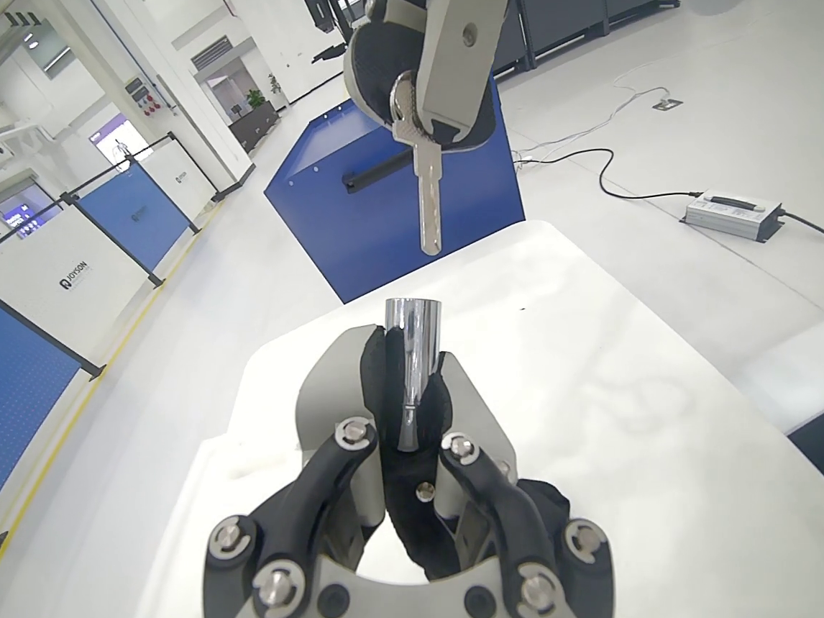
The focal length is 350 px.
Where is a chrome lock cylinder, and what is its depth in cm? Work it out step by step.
Pixel: (415, 341)
Edges: (412, 298), (412, 451)
Size in pixels = 451 − 298 = 153 px
Actual size ≈ 5.0 cm
Distance = focal length × actual size ÷ size in pixels = 350 × 5.0 ÷ 153 = 11.4 cm
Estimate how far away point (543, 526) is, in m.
0.072
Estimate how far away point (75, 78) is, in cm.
399.0
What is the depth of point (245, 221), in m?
4.045
